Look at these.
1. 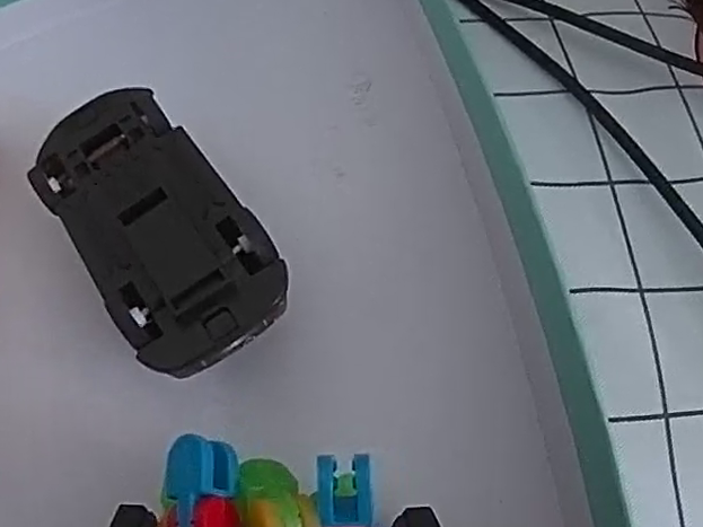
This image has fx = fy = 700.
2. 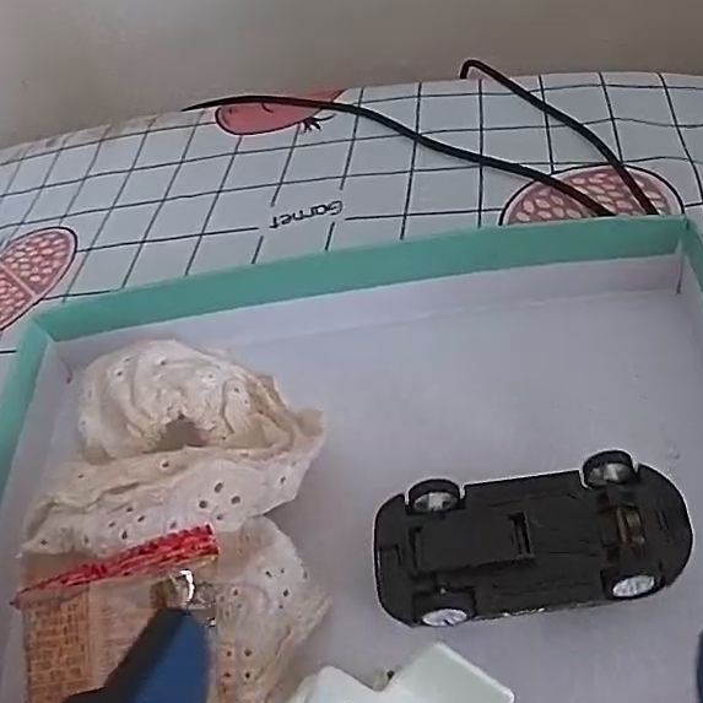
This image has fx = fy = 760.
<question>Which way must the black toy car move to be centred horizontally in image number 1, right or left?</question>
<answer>Right.</answer>
